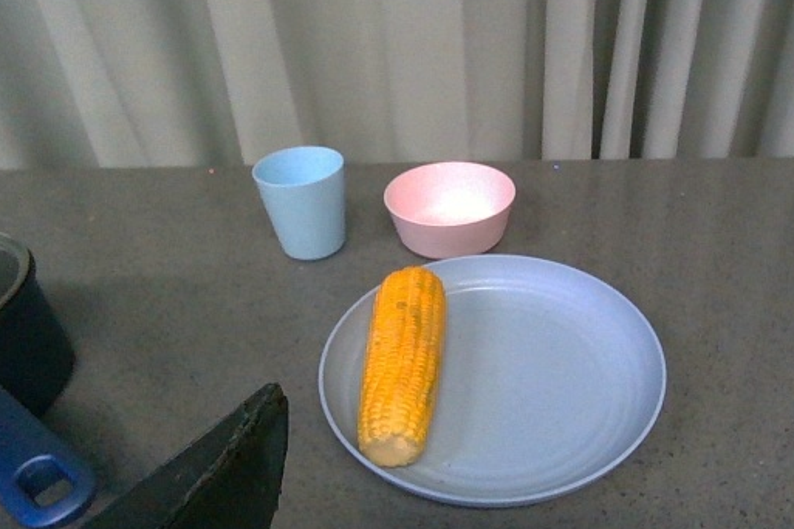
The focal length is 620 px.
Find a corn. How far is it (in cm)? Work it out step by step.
Location: (401, 372)
Endpoints: (364, 362), (438, 371)
Size in the image = sqrt((438 - 364)^2 + (371 - 362)^2) = 75 px
Actual size: about 4.6 cm
Distance = focal length * actual size / size in the image = 620 * 4.6 / 75 = 38.0 cm
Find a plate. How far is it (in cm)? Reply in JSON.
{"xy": [553, 367], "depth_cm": 42.7}
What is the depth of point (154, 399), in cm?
41.3
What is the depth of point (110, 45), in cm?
63.6
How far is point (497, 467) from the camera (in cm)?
35.9
